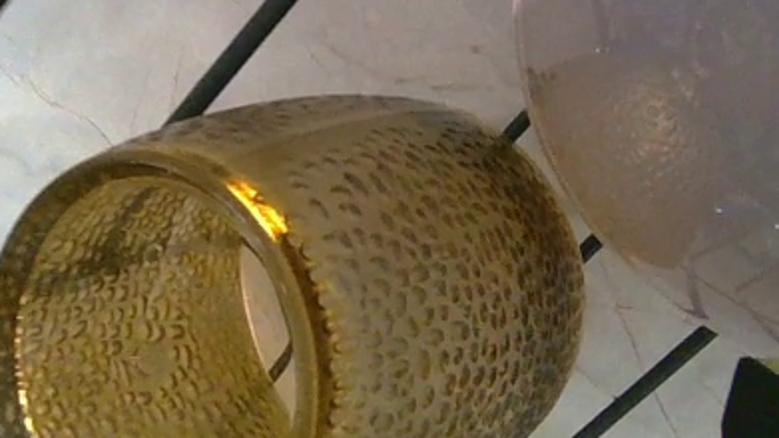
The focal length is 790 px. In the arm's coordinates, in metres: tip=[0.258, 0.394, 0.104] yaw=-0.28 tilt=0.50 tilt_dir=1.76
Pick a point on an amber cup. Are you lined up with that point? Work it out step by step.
Amber cup: pixel (297, 345)
Going straight down, the gripper lands at: (339, 403)
Error right in the image ≈ 0.000 m
Error up in the image ≈ 0.011 m
Image right, in the arm's axes = (cos(yaw), sin(yaw)) = (cos(-0.28), sin(-0.28)) = (0.961, -0.276)
Image up, in the arm's axes = (-sin(yaw), cos(yaw)) = (0.276, 0.961)
Move = error right · image right + error up · image up = 0.000 · (0.961, -0.276) + 0.011 · (0.276, 0.961) = (0.003, 0.011) m
New position = tip + move = (0.258, 0.394) + (0.003, 0.011) = (0.261, 0.405) m
Length of the move = √(0.003² + 0.011²) = 0.011 m
Lined up (within 0.02 m)? 0.011 < 0.02, so yes
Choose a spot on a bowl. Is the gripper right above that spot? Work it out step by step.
Bowl: pixel (776, 26)
Going straight down, the gripper lands at: (339, 403)
Error right in the image ≈ 0.047 m
Error up in the image ≈ 0.043 m
Image right, in the arm's axes = (cos(yaw), sin(yaw)) = (cos(-0.28), sin(-0.28)) = (0.961, -0.276)
Image up, in the arm's axes = (-sin(yaw), cos(yaw)) = (0.276, 0.961)
Move = error right · image right + error up · image up = 0.047 · (0.961, -0.276) + 0.043 · (0.276, 0.961) = (0.057, 0.028) m
New position = tip + move = (0.258, 0.394) + (0.057, 0.028) = (0.315, 0.422) m
Length of the move = √(0.057² + 0.028²) = 0.064 m
Lined up (within 0.02 m)? 0.064 ≥ 0.02, so no
